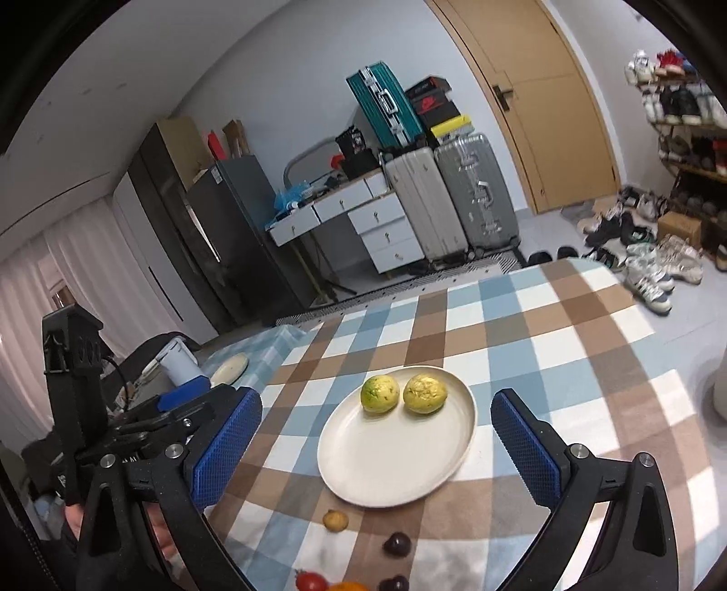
### Say how far the green-yellow fruit at pixel (x=380, y=393) is from the cream plate at pixel (x=386, y=459). Report lengths in cm.
9 cm

### Give me the depth of the cream plate at pixel (x=386, y=459). Report lengths in cm.
31 cm

### From this vantage point, how far off is the small brown fruit at pixel (x=335, y=519)? Report lengths in cm.
24 cm

### Going by depth from the camera, is the green-yellow fruit at pixel (x=380, y=393) the nearer one relative to point (x=563, y=151)? (Y/N)
Y

